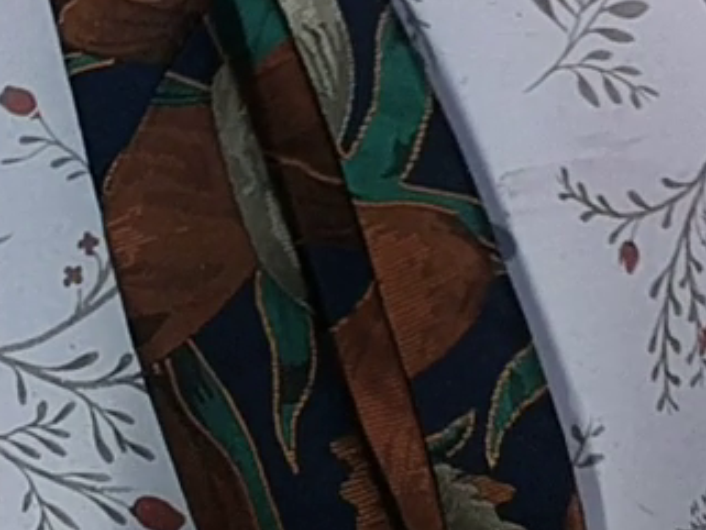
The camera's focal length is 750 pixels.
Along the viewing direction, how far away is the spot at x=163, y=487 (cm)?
I'd say 12.9 centimetres.
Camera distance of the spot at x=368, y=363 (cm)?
12.8 centimetres from the camera.
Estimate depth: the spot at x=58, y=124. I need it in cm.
Depth: 13.4 centimetres.
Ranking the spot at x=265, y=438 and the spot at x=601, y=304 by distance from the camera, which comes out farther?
The spot at x=601, y=304 is further.
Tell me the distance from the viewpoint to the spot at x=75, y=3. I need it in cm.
That's 12.2 centimetres.
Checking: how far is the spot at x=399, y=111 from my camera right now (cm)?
Depth: 13.8 centimetres.
